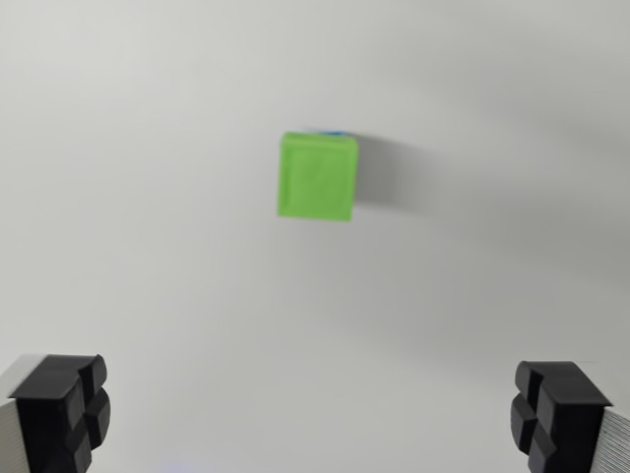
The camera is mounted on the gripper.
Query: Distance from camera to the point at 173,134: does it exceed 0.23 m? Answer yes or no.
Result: yes
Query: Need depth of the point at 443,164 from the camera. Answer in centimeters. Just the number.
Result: 45.4
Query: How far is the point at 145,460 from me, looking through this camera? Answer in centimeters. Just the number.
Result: 54.7
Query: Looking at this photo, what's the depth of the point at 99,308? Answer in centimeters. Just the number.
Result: 49.9
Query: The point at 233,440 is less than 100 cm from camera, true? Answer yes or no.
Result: yes
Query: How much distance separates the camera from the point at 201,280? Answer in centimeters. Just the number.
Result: 49.0
